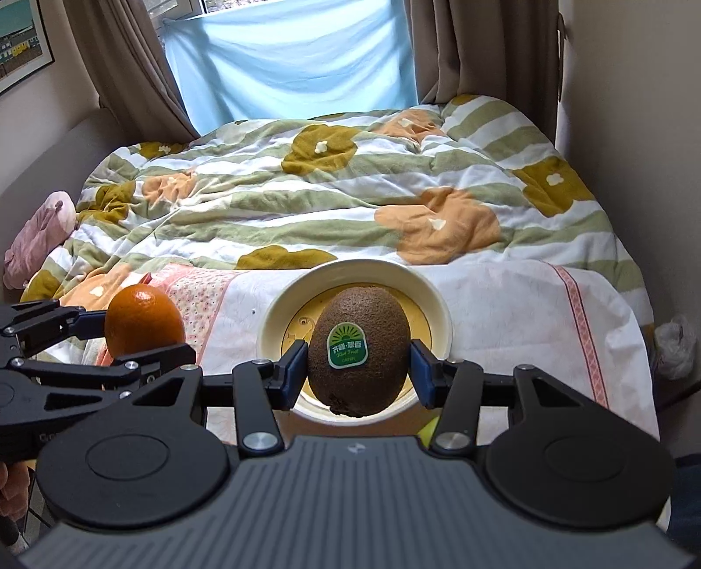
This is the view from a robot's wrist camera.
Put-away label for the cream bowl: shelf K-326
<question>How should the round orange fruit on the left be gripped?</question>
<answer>Gently, without squeezing hard.</answer>
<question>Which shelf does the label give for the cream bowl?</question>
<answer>The label gives shelf K-326 for the cream bowl.</answer>
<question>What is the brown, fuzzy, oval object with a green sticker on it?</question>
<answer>It is a kiwi fruit.</answer>
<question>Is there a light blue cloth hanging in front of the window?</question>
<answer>Yes, there is.</answer>
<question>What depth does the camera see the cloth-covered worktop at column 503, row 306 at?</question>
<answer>0.350 m</answer>
